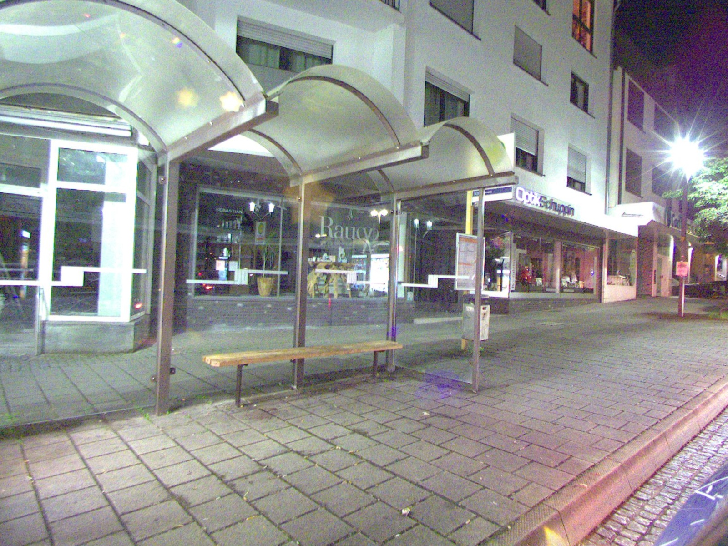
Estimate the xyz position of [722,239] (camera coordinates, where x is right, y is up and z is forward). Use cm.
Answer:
(1199, 110, 1562)

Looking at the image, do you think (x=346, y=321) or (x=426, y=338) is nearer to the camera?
(x=426, y=338)

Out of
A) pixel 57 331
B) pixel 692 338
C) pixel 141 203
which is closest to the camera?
pixel 57 331

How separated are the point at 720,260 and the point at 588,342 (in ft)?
108

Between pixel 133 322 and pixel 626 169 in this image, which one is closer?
pixel 133 322

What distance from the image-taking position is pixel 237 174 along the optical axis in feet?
29.5

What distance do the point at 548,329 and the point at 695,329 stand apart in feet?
11.7

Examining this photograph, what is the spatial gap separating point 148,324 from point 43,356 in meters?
1.81

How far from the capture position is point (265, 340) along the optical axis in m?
7.93

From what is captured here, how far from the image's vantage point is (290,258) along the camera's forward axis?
1768cm

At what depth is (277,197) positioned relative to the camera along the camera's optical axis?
32.0 ft

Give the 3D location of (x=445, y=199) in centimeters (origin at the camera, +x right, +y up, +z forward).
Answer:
(207, 182, 1163)

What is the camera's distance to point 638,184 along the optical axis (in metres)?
20.6

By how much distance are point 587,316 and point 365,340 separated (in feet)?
26.6

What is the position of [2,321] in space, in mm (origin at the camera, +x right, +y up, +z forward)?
(-6940, -895, 8402)

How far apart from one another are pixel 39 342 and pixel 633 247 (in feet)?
77.4

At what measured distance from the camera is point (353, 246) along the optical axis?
15.4 meters

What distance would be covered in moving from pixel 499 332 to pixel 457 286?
9.57 feet

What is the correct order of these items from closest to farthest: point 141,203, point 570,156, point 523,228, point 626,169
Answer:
1. point 141,203
2. point 523,228
3. point 570,156
4. point 626,169

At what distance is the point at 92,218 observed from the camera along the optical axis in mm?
3662

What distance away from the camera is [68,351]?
637 centimetres

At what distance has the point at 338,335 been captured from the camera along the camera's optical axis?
877cm

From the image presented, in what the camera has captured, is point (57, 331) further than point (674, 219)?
No
